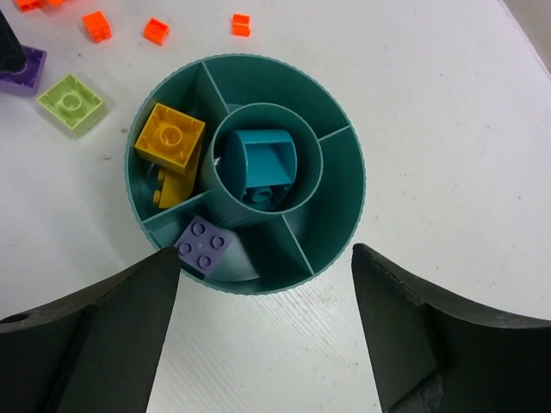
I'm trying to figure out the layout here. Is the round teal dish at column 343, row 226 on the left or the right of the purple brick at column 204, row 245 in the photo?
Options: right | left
right
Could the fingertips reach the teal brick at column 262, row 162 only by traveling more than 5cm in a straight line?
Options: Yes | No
Yes
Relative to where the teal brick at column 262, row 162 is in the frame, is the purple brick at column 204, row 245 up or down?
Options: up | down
down
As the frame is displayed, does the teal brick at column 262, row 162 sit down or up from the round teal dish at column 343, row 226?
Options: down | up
up
